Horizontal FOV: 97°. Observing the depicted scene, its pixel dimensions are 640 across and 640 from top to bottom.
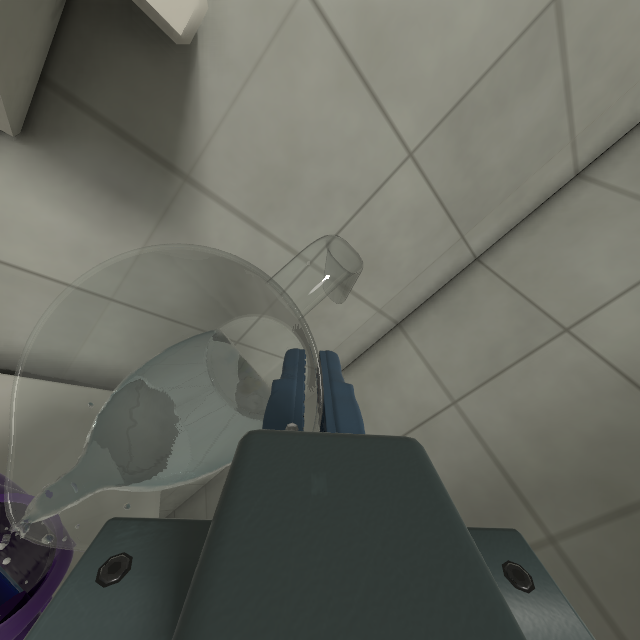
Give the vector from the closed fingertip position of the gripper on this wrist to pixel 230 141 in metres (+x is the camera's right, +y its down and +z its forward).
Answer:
(-0.091, -0.216, 0.137)

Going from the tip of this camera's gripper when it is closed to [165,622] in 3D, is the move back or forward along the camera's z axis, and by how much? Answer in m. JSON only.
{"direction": "back", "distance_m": 0.127}

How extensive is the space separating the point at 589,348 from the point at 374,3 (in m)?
0.490

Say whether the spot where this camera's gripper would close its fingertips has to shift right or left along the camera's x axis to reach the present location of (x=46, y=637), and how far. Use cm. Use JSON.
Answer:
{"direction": "left", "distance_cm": 3.1}

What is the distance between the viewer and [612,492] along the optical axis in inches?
13.42

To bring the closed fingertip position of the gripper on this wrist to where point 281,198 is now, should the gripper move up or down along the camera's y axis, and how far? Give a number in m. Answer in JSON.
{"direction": "up", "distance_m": 0.180}

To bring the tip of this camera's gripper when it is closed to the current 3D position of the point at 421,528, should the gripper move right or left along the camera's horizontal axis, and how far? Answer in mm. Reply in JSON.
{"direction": "right", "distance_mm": 17}

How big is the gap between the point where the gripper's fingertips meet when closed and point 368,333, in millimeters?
466

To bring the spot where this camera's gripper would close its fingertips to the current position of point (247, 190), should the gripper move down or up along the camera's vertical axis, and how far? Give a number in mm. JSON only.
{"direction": "up", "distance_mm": 182}

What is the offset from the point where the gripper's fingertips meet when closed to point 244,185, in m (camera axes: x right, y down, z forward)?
(-0.085, -0.185, 0.171)

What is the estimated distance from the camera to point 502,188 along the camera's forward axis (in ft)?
1.508

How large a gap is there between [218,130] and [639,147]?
0.627 meters

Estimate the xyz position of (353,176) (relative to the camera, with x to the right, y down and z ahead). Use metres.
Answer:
(0.044, -0.188, 0.370)

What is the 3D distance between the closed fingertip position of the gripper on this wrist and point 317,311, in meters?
0.359

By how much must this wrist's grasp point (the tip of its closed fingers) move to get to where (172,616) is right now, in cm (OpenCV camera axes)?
(-1.6, 1.7, -12.6)

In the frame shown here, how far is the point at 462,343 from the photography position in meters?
0.520

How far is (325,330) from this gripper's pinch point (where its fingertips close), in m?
0.401

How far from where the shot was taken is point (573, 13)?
0.320 meters

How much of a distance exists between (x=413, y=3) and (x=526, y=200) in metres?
0.362

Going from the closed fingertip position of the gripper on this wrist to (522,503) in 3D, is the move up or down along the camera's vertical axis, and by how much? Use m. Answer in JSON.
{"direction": "down", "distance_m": 0.229}
